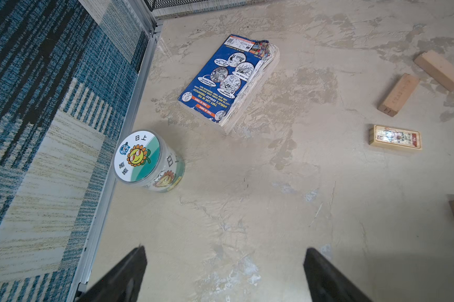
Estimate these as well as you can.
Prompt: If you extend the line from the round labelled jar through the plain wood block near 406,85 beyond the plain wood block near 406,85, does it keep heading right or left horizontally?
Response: right

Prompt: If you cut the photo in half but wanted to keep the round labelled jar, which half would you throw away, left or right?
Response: right

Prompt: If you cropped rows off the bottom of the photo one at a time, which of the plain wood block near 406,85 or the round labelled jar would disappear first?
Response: the round labelled jar

